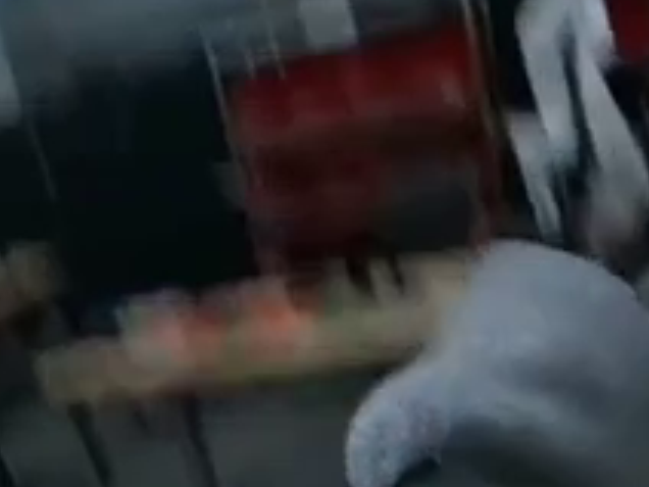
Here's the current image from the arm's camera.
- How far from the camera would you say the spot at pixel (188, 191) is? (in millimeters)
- From where the picture was taken, the spot at pixel (188, 191) is about 4282 mm away.
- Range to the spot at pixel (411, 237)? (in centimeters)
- The depth of the spot at pixel (411, 237) is 393.9 cm.
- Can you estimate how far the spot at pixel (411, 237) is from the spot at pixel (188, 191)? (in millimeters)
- The direct distance between the spot at pixel (188, 191) and the spot at pixel (411, 237) works out to 1010 mm.
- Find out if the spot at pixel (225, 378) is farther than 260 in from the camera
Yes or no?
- no
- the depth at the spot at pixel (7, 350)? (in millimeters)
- The z-distance from the camera to the spot at pixel (7, 350) is 3937 mm.
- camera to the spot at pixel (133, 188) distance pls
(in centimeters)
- The z-distance from the camera to the spot at pixel (133, 188) is 430.3 cm.
